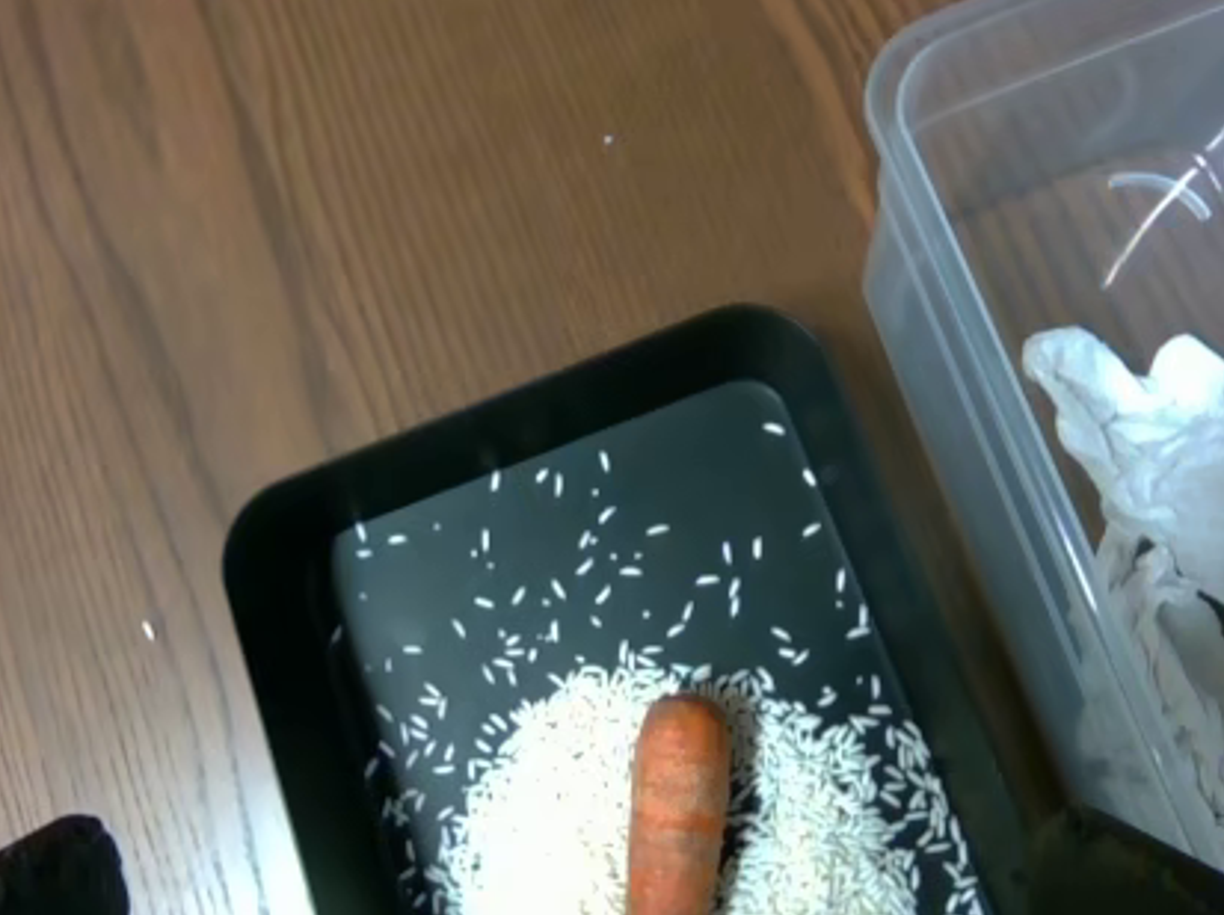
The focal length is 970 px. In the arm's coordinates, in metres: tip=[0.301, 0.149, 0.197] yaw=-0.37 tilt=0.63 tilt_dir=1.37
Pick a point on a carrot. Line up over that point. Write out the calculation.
Carrot: at (683, 762)
Going straight down, the gripper lands at: (642, 750)
Offset right in the image ≈ 0.012 m
Offset up in the image ≈ -0.003 m
Image right, in the arm's axes = (cos(yaw), sin(yaw)) = (cos(-0.37), sin(-0.37)) = (0.932, -0.362)
Image up, in the arm's axes = (-sin(yaw), cos(yaw)) = (0.362, 0.932)
Move = offset right × image right + offset up × image up = 0.012 × (0.932, -0.362) + (-0.003) × (0.362, 0.932) = (0.010, -0.007) m
Goal = tip + move = (0.301, 0.149) + (0.010, -0.007) = (0.311, 0.142) m
Distance to move = √(0.010² + (-0.007)²) = 0.012 m
Lined up before the move (within 0.02 m)? 0.012 < 0.02, so yes
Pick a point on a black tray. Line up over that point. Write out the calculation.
Black tray: at (668, 404)
Going straight down, the gripper lands at: (642, 750)
Offset right in the image ≈ 0.008 m
Offset up in the image ≈ 0.107 m
Image right, in the arm's axes = (cos(yaw), sin(yaw)) = (cos(-0.37), sin(-0.37)) = (0.932, -0.362)
Image up, in the arm's axes = (-sin(yaw), cos(yaw)) = (0.362, 0.932)
Move = offset right × image right + offset up × image up = 0.008 × (0.932, -0.362) + 0.107 × (0.362, 0.932) = (0.046, 0.097) m
Goal = tip + move = (0.301, 0.149) + (0.046, 0.097) = (0.347, 0.246) m
Distance to move = √(0.046² + 0.097²) = 0.107 m
Lined up before the move (within 0.02 m)? 0.107 ≥ 0.02, so no
